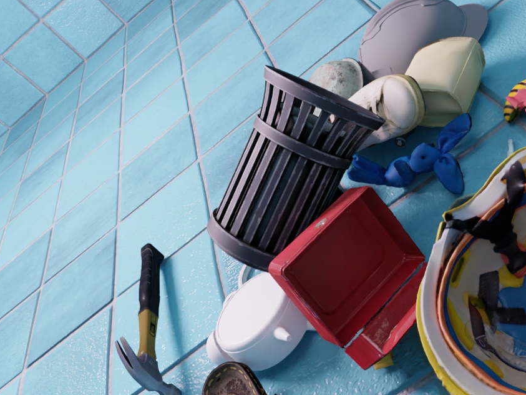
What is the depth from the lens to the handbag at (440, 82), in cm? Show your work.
Edges: (442, 39), (442, 127)
Physical size across the view ≈ 12.9 cm
Apparent size = 127 − 39 = 88 px
Focal length ≈ 570 px
Distance from the camera = focal length × physical size ÷ apparent size = 570 × 12.9 ÷ 88 = 83.6 cm
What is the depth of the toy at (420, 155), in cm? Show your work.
Edges: (347, 174), (462, 174)
Physical size across the view ≈ 15.8 cm
Apparent size = 462 − 347 = 115 px
Distance from the camera = focal length × physical size ÷ apparent size = 570 × 15.8 ÷ 115 = 78.3 cm
